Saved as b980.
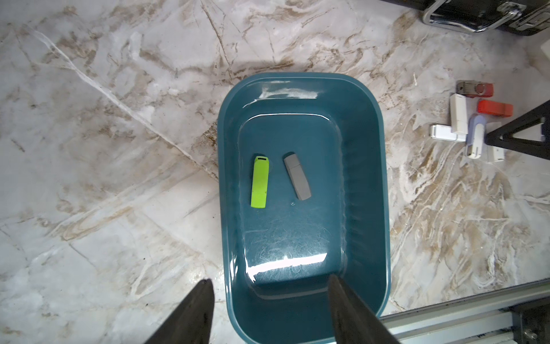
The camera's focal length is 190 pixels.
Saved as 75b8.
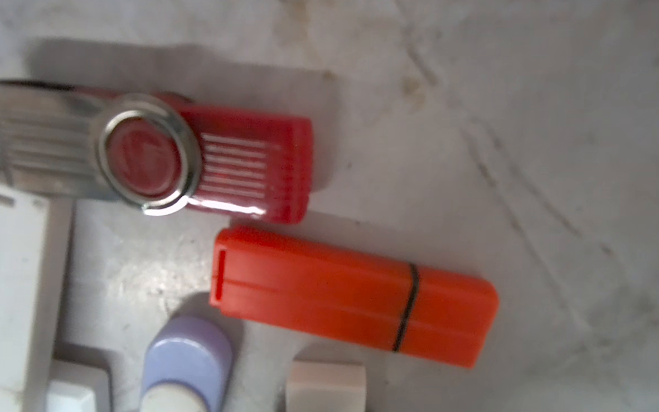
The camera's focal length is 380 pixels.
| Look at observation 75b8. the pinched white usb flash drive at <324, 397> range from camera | 3 inches |
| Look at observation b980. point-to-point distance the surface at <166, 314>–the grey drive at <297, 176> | 8 inches |
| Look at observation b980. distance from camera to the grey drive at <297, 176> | 9 inches |
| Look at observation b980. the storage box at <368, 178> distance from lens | 9 inches |
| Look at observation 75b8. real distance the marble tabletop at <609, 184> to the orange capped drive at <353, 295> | 2 inches |
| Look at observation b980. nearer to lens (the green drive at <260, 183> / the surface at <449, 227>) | the green drive at <260, 183> |
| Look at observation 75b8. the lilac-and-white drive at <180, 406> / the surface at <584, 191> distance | 4 inches |
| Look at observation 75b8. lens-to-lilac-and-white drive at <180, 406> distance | 3 inches |
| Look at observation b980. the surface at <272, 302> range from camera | 9 inches |
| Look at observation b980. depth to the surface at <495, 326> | 12 inches |
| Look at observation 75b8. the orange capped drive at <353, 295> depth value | 3 inches |
